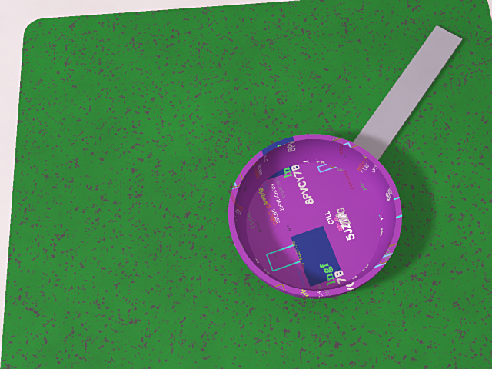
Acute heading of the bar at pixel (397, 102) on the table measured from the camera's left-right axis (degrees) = 55
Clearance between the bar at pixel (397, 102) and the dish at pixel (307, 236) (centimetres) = 1.0
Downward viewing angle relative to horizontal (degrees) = 67
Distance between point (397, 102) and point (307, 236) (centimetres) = 11.0
